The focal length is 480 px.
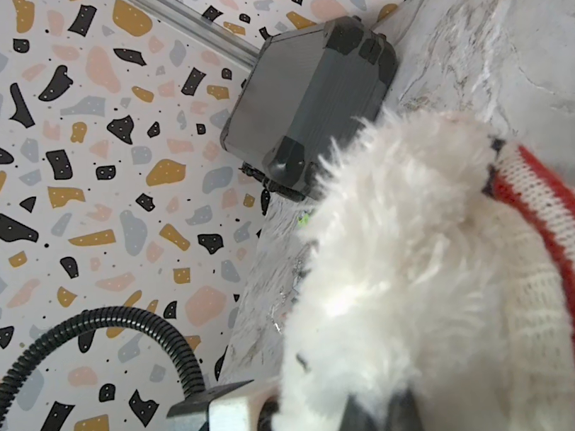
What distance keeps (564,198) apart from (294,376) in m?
0.07

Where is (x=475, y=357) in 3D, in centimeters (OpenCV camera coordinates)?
(3.6, 2.5, 9.1)

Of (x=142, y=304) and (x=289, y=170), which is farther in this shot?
(x=142, y=304)

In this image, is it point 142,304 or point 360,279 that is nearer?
point 360,279

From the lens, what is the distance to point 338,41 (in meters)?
0.56

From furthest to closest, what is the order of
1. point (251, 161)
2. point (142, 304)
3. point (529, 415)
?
1. point (142, 304)
2. point (251, 161)
3. point (529, 415)

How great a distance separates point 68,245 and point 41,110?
19.2 centimetres

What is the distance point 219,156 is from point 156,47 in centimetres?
20.7

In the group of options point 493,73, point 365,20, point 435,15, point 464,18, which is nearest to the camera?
point 493,73

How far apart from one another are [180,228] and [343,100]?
14.97 inches

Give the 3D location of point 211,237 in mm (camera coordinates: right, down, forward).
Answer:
(-118, 28, 852)

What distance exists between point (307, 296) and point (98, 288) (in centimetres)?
72.0

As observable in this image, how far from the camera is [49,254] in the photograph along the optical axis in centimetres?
75.9

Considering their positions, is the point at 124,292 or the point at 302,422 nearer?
the point at 302,422

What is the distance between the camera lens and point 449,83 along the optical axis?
0.48 metres

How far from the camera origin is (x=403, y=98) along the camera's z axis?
555 millimetres

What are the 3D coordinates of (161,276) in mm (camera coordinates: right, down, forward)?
(-183, 80, 811)

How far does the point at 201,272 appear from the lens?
837 mm

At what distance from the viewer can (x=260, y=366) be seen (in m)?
0.65

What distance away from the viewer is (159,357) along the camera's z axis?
2.604 feet

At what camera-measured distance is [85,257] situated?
776 millimetres

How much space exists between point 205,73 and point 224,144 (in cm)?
13.9

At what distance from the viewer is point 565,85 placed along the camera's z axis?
1.106 feet
